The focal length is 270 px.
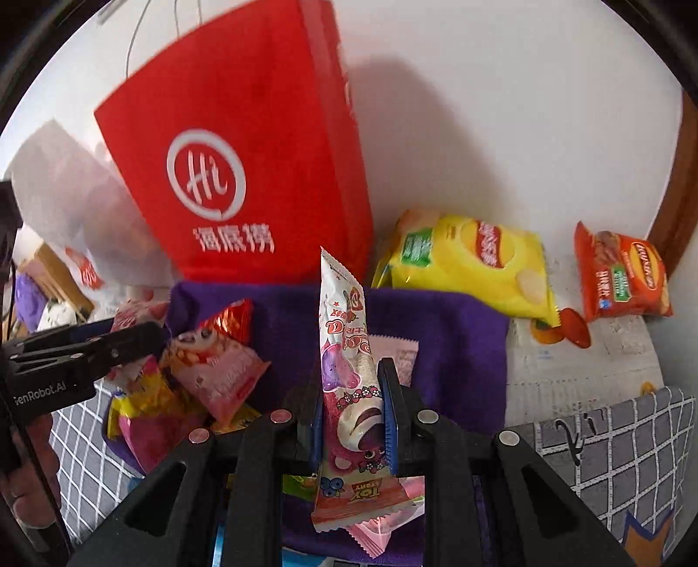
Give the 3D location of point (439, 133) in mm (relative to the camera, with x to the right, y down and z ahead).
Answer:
(83, -160, 220)

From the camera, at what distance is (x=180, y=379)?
6.88 inches

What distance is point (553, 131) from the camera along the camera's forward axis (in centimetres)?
17.9

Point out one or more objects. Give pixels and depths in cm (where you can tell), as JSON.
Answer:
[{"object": "orange chip bag", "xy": [620, 275]}, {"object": "yellow chip bag", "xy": [470, 266], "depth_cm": 23.0}, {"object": "red tote bag", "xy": [244, 175], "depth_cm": 16.9}]

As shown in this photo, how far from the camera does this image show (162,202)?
199mm

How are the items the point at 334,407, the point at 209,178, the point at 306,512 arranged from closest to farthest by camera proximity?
the point at 334,407, the point at 306,512, the point at 209,178

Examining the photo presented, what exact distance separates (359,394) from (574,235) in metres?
0.346

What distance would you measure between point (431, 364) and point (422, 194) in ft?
0.599

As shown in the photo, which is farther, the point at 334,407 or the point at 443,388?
the point at 443,388

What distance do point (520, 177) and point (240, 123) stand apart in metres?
0.272

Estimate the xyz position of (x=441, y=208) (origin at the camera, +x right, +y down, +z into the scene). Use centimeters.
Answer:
(9.9, -10.1, 28.5)

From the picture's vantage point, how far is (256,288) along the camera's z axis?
0.256m

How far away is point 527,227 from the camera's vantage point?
27.5 centimetres

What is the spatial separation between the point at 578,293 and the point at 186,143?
16.63 inches

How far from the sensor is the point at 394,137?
232 mm

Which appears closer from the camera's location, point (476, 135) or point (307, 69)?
point (307, 69)

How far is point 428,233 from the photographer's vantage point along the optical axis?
0.827 feet

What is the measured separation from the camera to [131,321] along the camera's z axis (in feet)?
0.406
